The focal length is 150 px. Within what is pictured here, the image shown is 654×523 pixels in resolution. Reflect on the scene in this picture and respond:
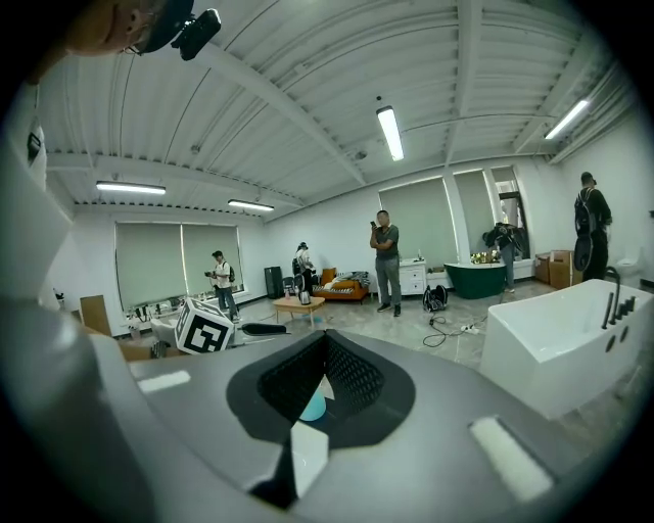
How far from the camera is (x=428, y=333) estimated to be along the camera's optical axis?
1685 millimetres

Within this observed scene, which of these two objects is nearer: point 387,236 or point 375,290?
point 387,236

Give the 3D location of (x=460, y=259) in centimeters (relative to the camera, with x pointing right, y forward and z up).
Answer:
(292.5, 279.4, -6.3)

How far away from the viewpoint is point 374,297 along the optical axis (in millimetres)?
3523

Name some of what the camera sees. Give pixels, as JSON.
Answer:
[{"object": "spray bottle", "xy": [312, 408]}]

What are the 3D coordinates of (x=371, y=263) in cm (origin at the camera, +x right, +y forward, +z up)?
(109.8, 377.4, -14.8)

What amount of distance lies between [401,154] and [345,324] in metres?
2.928

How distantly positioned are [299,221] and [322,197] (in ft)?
3.608

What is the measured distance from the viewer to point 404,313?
243.9 centimetres

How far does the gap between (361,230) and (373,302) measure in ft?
5.934

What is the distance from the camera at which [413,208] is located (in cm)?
327.9

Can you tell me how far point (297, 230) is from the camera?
15.631ft

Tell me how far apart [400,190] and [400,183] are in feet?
0.574

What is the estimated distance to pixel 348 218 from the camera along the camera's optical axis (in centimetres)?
399.6

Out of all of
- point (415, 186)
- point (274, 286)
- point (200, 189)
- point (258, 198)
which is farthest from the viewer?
point (274, 286)

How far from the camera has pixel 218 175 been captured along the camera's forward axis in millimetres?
2290

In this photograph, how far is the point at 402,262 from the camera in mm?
3157
